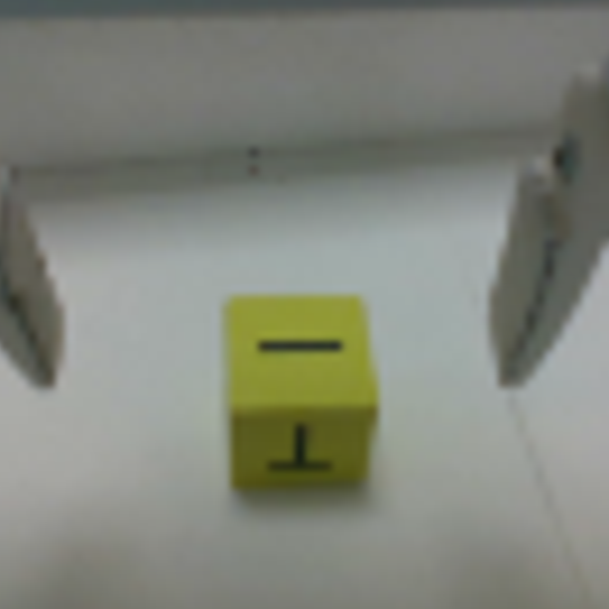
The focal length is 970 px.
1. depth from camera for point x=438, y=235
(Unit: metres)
Approximately 0.302 m.
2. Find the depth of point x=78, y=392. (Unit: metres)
Approximately 0.260 m.
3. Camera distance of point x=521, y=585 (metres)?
Approximately 0.228 m.
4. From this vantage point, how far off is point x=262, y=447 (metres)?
Approximately 0.228 m.
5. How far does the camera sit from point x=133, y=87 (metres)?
Approximately 0.298 m.
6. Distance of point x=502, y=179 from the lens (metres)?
Approximately 0.318 m.
